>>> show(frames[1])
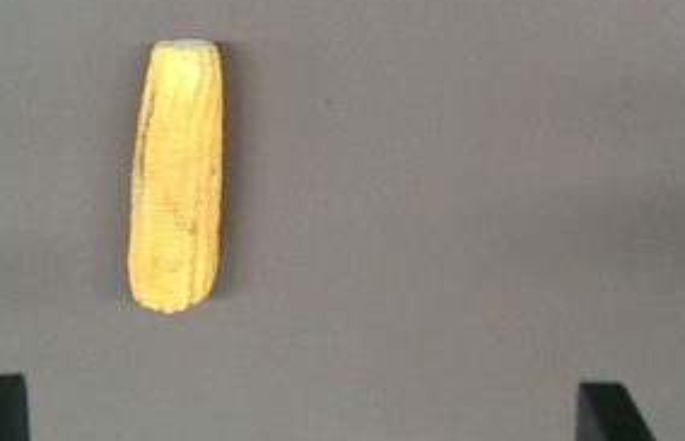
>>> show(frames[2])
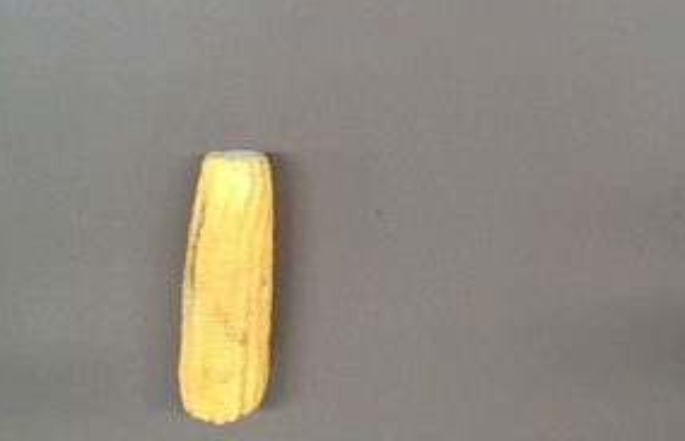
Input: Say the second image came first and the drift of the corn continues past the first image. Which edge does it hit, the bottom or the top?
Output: the top
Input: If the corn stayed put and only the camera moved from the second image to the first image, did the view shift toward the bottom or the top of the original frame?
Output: the bottom
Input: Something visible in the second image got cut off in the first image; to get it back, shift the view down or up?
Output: up
